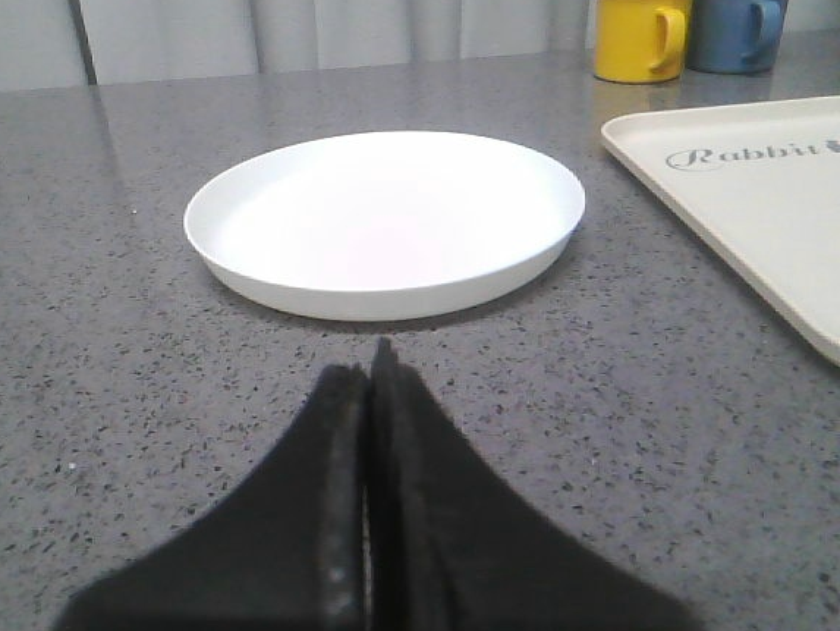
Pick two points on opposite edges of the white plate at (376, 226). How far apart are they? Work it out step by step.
Actual size ≈ 16.9 cm
Edge pixels: (187, 234), (579, 217)
Apparent size = √((579 − 187)² + (234 − 217)²) = 392 px
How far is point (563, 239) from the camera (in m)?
0.288
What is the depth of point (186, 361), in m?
0.262
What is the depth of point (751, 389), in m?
0.228
